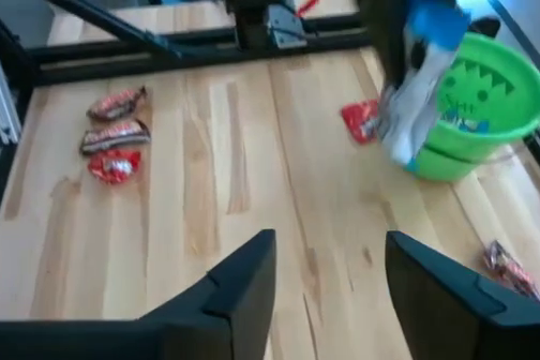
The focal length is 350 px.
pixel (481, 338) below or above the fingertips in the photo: Below.
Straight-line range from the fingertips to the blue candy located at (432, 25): 10 cm.
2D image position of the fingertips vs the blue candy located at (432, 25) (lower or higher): Lower.
